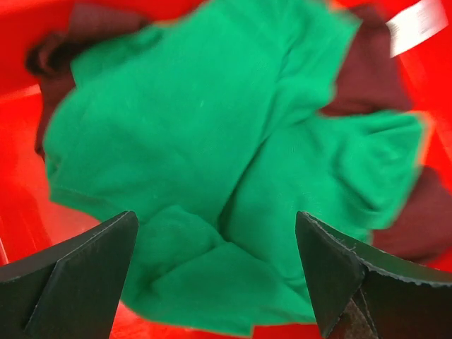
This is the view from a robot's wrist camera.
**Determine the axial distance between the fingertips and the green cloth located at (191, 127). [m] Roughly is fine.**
0.05 m

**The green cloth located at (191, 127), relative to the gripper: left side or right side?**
left

